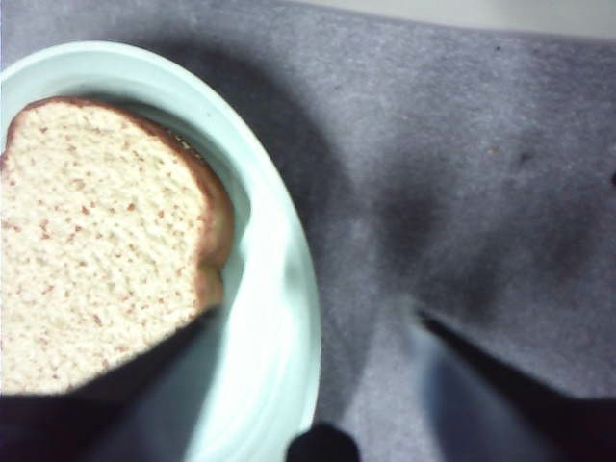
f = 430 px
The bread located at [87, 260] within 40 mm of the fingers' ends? No.
